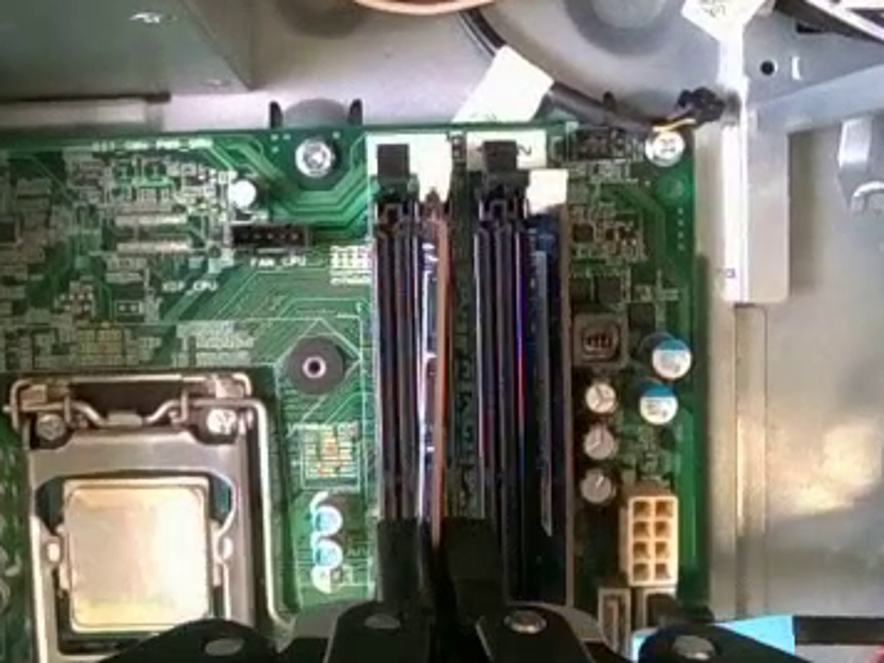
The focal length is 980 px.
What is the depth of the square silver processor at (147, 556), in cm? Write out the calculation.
Actual span: about 3.0 cm
Endpoints: (65, 556), (209, 556)
Apparent span = 209 - 65 = 144 px
Distance from the camera = focal length * actual span / apparent span = 980 * 3.0 / 144 = 20.4 cm
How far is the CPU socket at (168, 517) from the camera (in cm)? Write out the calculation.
Actual span: about 4.7 cm
Endpoints: (31, 532), (253, 509)
Apparent span = sqrt((253 - 31)^2 + (532 - 509)^2) = 223 px
Distance from the camera = focal length * actual span / apparent span = 980 * 4.7 / 223 = 20.7 cm
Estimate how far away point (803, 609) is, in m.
0.225
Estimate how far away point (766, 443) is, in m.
0.223
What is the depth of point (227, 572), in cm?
20.5
